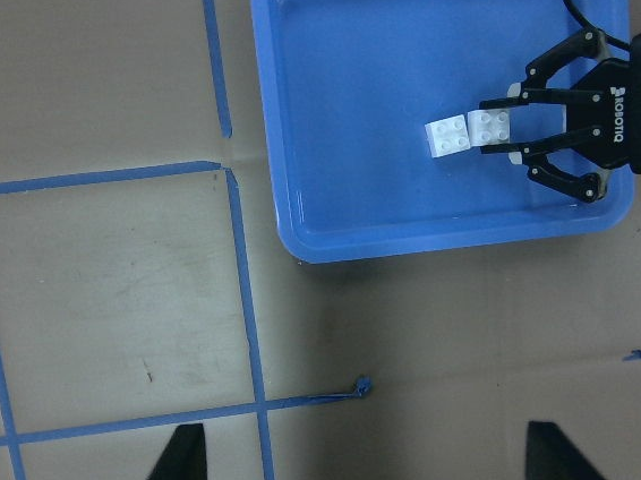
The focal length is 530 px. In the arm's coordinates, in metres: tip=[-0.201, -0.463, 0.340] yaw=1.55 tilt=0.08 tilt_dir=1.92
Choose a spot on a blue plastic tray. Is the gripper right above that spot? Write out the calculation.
Blue plastic tray: pixel (374, 51)
Where the gripper would land: (315, 269)
Error right in the image ≈ 0.059 m
Error up in the image ≈ 0.203 m
Image right, in the arm's axes = (cos(yaw), sin(yaw)) = (cos(1.55), sin(1.55)) = (0.021, 1.000)
Image up, in the arm's axes = (-sin(yaw), cos(yaw)) = (-1.000, 0.021)
Move = error right × image right + error up × image up = 0.059 × (0.021, 1.000) + 0.203 × (-1.000, 0.021) = (-0.202, 0.063) m
Goal = tip + move = (-0.201, -0.463) + (-0.202, 0.063) = (-0.403, -0.400) m
Length of the move = √((-0.202)² + 0.063²) = 0.212 m
Lined up (within 0.02 m)? 0.212 ≥ 0.02, so no
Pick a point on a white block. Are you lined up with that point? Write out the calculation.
White block: pixel (446, 135)
Where the gripper would land: (315, 269)
Error right in the image ≈ 0.122 m
Error up in the image ≈ 0.124 m
Image right, in the arm's axes = (cos(yaw), sin(yaw)) = (cos(1.55), sin(1.55)) = (0.021, 1.000)
Image up, in the arm's axes = (-sin(yaw), cos(yaw)) = (-1.000, 0.021)
Move = error right × image right + error up × image up = 0.122 × (0.021, 1.000) + 0.124 × (-1.000, 0.021) = (-0.121, 0.125) m
Goal = tip + move = (-0.201, -0.463) + (-0.121, 0.125) = (-0.322, -0.338) m
Length of the move = √((-0.121)² + 0.125²) = 0.174 m
Lined up (within 0.02 m)? 0.174 ≥ 0.02, so no
